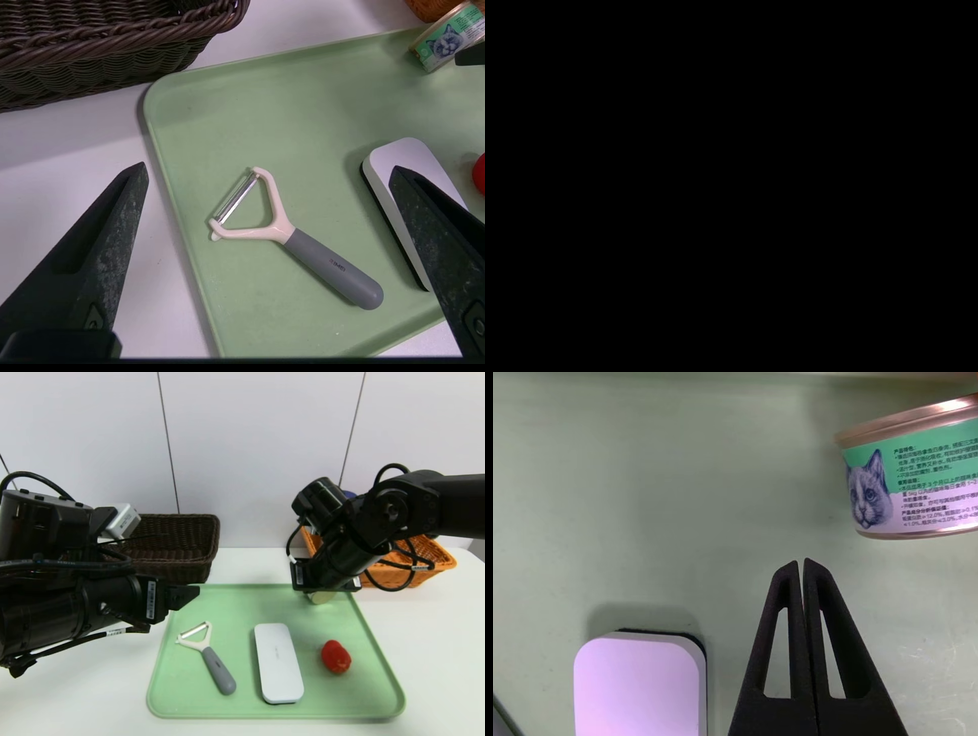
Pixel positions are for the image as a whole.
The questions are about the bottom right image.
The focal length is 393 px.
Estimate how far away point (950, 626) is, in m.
0.182
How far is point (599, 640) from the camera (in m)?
0.179
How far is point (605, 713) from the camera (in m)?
0.181
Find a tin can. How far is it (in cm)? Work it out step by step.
Location: (942, 469)
Endpoints: (931, 405), (957, 534)
Span in pixels = √((957 − 931)² + (534 − 405)²) = 132 px
Physical span ≈ 3.7 cm
Depth = focal length × physical span / span in pixels = 393 × 3.7 / 132 = 11.0 cm
